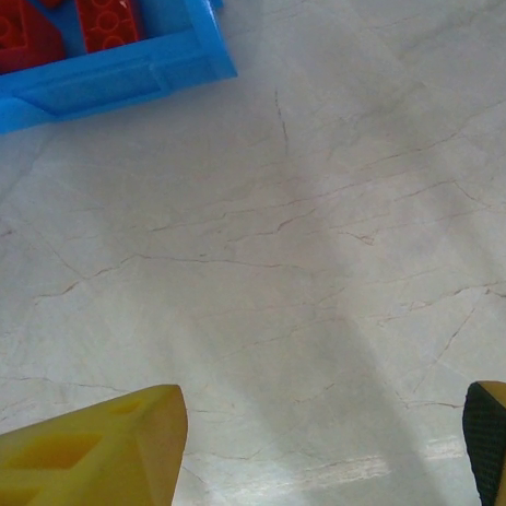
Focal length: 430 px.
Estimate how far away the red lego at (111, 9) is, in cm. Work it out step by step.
Physical size ≈ 3.4 cm
Edge pixels: (80, 17), (136, 4)
Apparent size = sqrt((136 - 80)^2 + (17 - 4)^2) = 57 px
Depth = focal length * physical size / apparent size = 430 * 3.4 / 57 = 25.6 cm
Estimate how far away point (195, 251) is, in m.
0.27
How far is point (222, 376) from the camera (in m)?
0.26
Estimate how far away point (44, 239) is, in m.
0.27
